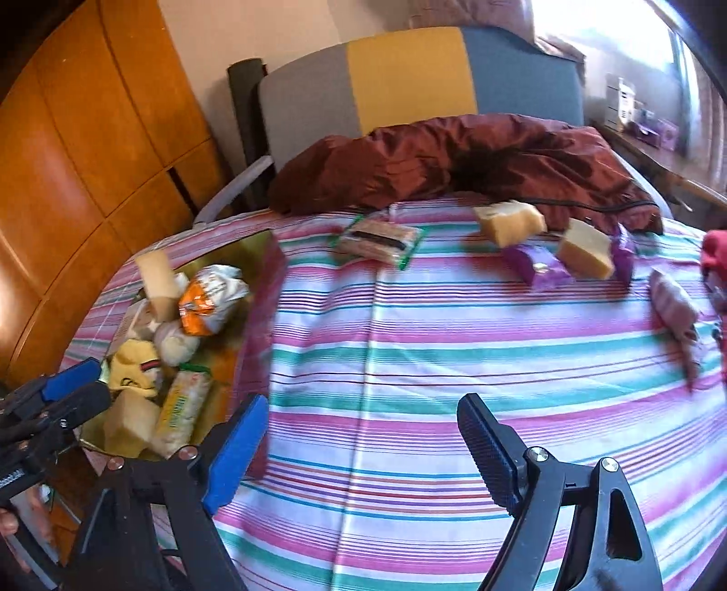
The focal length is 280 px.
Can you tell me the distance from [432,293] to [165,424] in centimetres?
29.1

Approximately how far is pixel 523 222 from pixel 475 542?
0.291 m

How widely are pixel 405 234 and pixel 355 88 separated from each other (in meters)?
0.764

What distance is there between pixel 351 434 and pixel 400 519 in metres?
0.073

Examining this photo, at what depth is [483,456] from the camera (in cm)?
8.3

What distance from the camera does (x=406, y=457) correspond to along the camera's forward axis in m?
0.174

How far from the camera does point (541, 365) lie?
19.2 cm

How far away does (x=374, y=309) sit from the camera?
0.264 metres

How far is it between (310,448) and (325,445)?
1.3cm

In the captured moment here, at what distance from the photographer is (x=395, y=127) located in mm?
319

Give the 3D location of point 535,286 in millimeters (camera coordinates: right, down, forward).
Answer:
(162, -31, 225)

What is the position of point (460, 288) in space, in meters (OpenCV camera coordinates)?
(0.096, -0.030, 0.261)

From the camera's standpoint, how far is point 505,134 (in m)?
0.288

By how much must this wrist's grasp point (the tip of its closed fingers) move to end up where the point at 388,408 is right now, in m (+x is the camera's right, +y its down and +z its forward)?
(0.019, 0.030, 0.071)

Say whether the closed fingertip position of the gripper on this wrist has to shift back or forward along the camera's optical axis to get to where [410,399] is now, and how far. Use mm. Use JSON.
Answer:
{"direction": "forward", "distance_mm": 73}

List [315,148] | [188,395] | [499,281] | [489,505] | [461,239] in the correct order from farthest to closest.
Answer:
[315,148]
[461,239]
[499,281]
[188,395]
[489,505]

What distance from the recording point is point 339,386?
222 mm

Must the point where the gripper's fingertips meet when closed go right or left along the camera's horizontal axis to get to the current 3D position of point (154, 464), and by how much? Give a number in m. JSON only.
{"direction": "left", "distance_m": 0.065}

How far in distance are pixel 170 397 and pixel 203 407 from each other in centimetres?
3.8

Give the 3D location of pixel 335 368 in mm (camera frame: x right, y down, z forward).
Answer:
(-23, 42, 234)

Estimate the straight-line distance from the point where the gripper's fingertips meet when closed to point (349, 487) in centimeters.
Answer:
8.8

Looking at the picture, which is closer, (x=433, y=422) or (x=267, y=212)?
(x=433, y=422)

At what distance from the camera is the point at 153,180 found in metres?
0.857

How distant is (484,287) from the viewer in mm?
255

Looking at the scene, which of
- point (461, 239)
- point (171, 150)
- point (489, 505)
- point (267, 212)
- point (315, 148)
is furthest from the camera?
point (171, 150)

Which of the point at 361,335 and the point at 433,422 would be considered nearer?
the point at 433,422

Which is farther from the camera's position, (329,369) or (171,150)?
(171,150)
